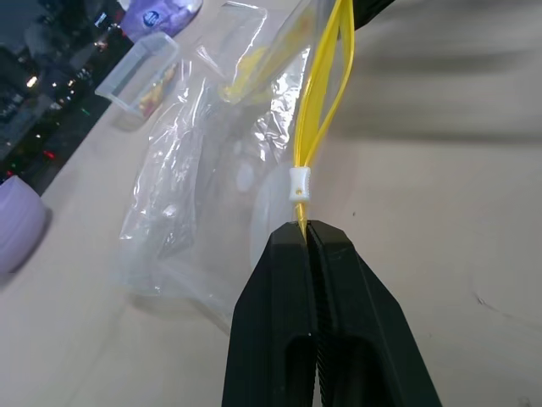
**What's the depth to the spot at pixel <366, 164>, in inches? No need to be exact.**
6 inches

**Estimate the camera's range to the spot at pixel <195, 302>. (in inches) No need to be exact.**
7 inches

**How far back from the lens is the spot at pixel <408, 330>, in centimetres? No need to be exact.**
6 centimetres

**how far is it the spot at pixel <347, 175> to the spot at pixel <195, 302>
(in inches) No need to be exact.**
4 inches

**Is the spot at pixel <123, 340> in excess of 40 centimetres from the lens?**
no

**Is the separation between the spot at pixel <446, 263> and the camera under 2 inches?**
no

